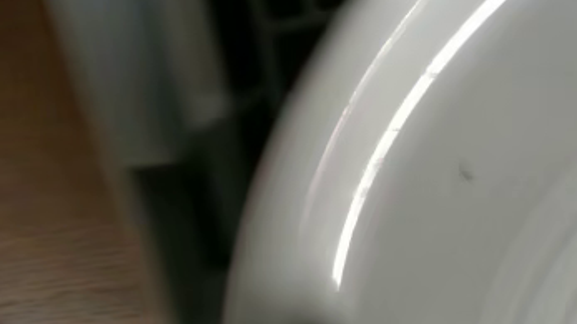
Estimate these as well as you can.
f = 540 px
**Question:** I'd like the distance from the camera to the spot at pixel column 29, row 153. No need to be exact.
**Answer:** 18 cm.

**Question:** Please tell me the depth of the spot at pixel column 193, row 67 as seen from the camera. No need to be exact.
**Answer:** 16 cm.

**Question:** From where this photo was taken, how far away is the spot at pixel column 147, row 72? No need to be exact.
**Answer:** 16 cm.

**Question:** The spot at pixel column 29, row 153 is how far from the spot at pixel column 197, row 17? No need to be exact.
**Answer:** 7 cm.

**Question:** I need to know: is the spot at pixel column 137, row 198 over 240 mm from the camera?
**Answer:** Nope.

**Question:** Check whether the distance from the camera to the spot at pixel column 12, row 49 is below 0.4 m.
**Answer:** Yep.

